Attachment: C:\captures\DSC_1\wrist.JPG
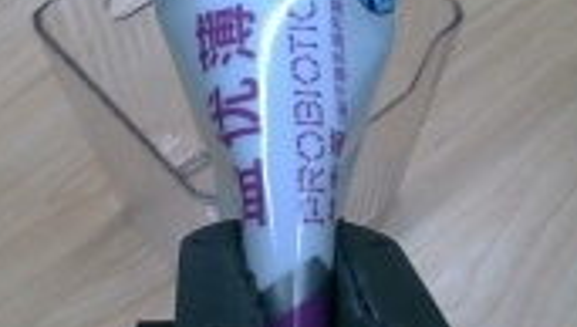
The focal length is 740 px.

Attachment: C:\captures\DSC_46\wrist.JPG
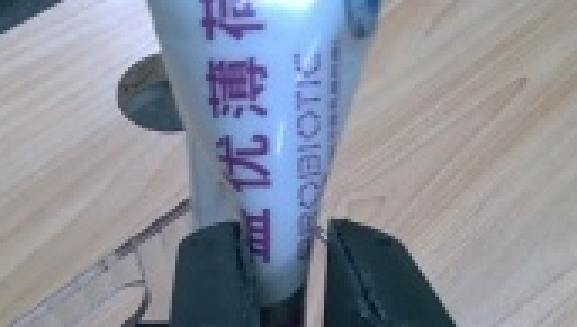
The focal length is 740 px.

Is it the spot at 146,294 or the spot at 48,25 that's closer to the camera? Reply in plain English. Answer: It looks like the spot at 146,294 is nearer.
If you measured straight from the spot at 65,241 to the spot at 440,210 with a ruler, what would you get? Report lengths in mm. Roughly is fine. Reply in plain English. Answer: Around 140 millimeters.
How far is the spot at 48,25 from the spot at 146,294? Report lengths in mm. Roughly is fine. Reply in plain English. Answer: About 247 millimeters, straight-line.
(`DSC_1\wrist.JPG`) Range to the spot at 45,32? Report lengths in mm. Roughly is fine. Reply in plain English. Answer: The spot at 45,32 sits about 226 millimeters away.
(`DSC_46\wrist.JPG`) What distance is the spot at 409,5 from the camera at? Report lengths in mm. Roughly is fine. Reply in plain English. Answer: I'd say 360 millimeters.
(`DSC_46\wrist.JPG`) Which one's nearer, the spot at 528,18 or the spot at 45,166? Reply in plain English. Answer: The spot at 45,166, I think.
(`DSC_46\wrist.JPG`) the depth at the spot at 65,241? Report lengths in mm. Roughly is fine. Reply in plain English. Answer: About 265 millimeters.
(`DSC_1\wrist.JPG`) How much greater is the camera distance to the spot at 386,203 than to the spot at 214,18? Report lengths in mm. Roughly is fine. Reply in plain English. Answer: Approximately 231 millimeters.
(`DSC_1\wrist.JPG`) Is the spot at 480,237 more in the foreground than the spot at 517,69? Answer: yes
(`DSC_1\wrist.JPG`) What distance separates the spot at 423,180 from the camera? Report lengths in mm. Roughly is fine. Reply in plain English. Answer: 335 millimeters or so.
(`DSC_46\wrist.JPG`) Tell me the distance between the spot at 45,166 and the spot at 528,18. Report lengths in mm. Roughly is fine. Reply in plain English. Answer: 226 millimeters
